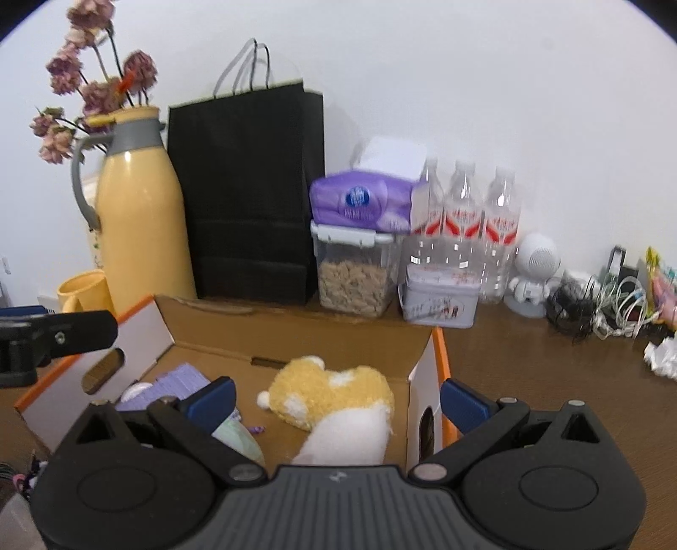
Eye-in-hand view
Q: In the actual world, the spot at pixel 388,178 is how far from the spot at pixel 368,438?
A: About 29.8 centimetres.
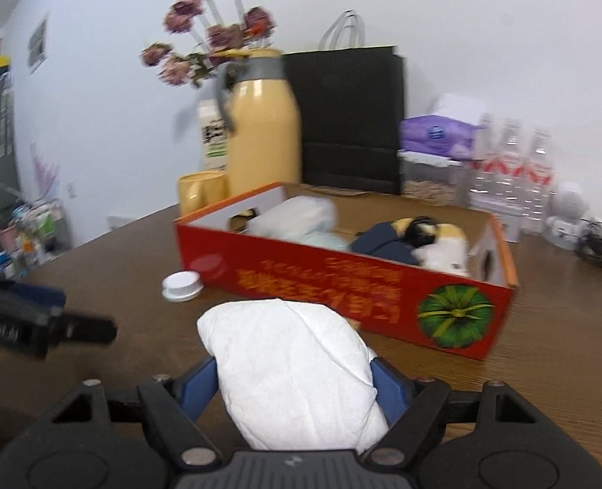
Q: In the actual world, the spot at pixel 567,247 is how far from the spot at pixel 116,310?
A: About 75.4 centimetres.
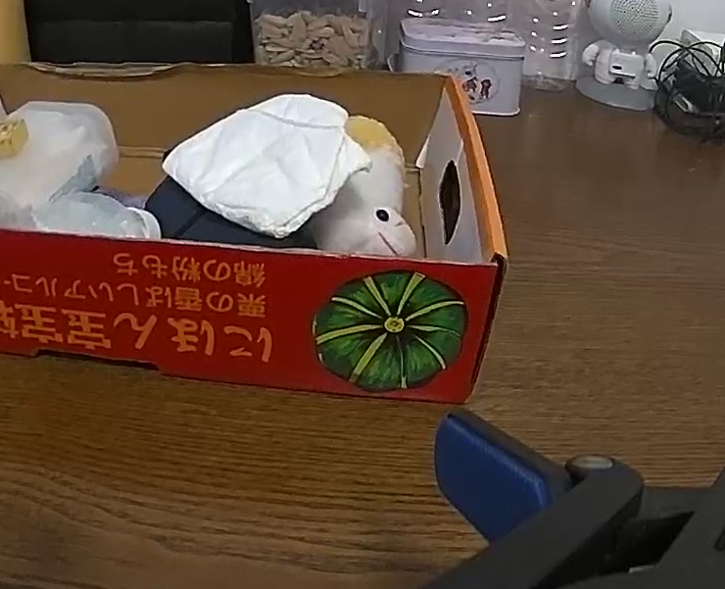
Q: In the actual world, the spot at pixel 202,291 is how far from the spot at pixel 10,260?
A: About 8.1 centimetres.
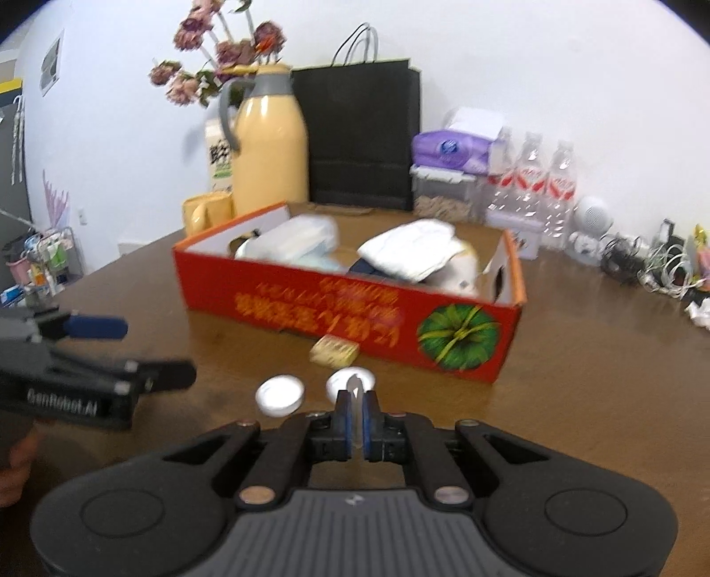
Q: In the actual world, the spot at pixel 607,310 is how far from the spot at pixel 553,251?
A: About 23.2 centimetres.
